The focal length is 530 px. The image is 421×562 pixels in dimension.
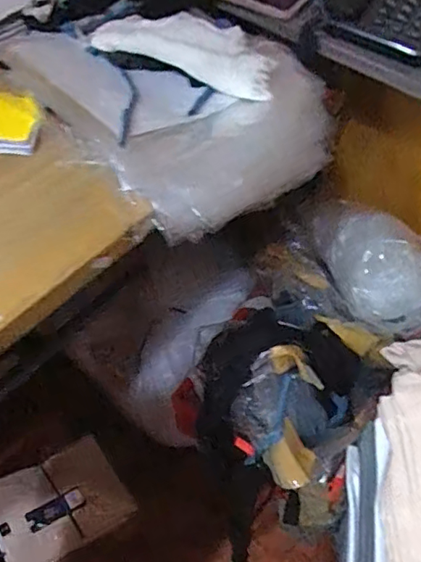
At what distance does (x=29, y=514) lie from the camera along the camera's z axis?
43.76 inches

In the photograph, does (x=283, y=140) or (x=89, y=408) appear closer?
(x=283, y=140)

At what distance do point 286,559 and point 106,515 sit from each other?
1.372 feet

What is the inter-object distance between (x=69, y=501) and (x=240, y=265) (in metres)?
0.65

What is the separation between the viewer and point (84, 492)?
113.2cm

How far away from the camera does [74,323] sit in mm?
1215

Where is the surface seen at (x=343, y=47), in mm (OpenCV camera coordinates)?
(166, -286, 687)

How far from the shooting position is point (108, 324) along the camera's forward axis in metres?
1.27

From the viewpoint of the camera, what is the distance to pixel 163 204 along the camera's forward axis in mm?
588

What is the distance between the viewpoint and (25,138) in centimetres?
66.0

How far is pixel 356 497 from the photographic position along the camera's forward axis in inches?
28.21

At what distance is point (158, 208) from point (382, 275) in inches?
14.81

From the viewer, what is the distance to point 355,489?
2.400 feet

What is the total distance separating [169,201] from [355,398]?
1.670 feet

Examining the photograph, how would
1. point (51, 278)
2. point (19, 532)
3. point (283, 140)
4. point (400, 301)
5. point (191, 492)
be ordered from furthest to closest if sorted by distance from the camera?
point (191, 492)
point (19, 532)
point (400, 301)
point (283, 140)
point (51, 278)

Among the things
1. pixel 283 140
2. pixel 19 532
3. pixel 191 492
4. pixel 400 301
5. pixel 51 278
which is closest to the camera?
pixel 51 278

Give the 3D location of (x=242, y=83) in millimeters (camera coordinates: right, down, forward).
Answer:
(38, -224, 639)

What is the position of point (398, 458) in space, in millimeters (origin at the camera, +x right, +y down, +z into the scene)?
(216, 204, 580)

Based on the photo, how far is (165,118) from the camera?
24.14 inches

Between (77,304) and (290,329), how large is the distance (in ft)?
1.88

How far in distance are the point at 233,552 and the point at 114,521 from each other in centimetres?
28.0

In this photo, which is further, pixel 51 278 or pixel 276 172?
pixel 276 172

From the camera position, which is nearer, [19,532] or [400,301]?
[400,301]
